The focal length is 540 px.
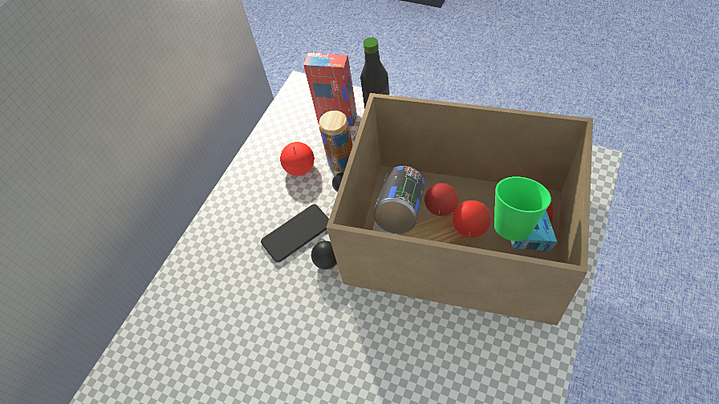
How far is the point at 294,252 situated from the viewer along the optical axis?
111.4cm

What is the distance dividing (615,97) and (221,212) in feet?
5.185

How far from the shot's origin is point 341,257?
0.963m

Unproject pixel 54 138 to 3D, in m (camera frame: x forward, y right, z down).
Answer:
(0.921, -0.516, -0.108)

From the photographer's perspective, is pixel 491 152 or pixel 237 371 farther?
pixel 491 152

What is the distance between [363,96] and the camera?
3.944ft

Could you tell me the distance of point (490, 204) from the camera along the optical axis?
1.124 meters

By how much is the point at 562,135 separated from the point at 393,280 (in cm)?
40.4

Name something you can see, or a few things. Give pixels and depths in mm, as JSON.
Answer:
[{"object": "jar", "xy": [335, 139], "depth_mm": 1114}, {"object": "phone", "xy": [295, 233], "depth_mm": 1127}, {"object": "box", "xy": [331, 84], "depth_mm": 1178}, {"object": "can", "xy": [400, 199], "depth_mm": 887}]

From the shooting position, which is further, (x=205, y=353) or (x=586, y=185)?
(x=205, y=353)

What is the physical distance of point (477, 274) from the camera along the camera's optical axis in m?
0.886

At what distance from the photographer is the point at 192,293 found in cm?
108.7

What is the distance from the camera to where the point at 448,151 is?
1.107m

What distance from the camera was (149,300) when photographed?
3.571 ft

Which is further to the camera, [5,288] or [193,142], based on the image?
[193,142]

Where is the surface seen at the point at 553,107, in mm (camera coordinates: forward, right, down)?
(2049, 729, -355)

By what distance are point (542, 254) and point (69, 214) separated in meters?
0.889

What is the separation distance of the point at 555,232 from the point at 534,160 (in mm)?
149
